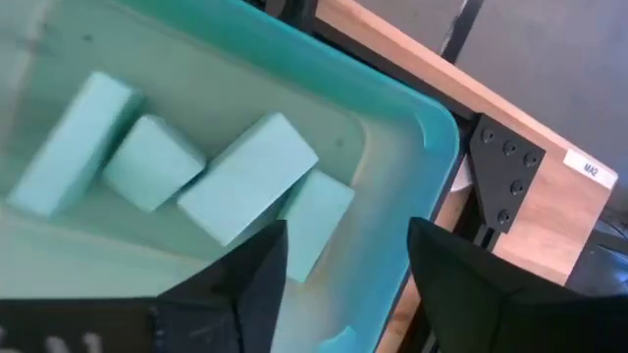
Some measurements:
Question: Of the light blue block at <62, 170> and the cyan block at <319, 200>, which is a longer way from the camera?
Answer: Farther: the cyan block

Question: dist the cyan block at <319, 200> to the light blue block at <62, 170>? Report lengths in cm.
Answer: ~11.1 cm

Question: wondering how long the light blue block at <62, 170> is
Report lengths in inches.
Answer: around 2.3 in

